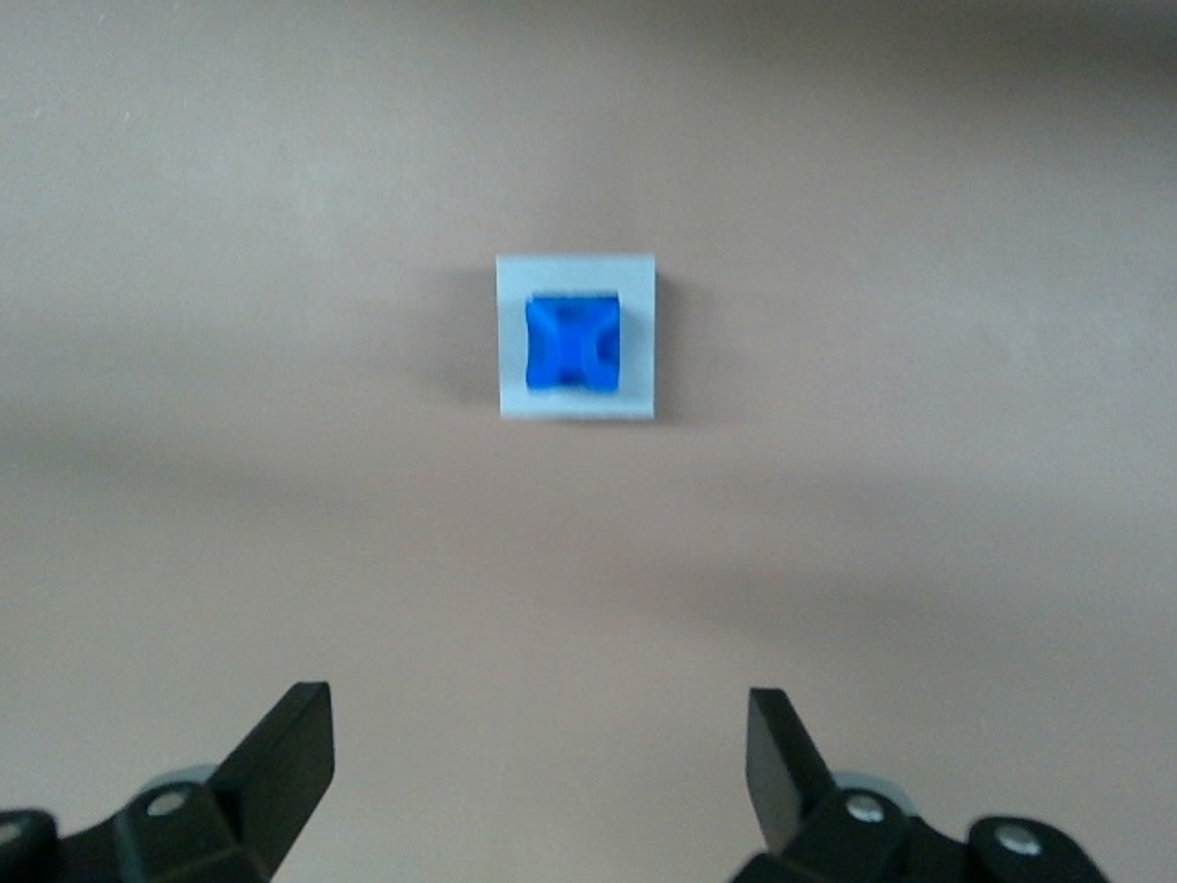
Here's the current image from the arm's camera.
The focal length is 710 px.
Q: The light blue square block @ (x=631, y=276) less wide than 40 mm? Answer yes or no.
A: No
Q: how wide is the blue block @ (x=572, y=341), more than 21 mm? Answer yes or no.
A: Yes
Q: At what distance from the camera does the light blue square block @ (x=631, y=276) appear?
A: 411 mm
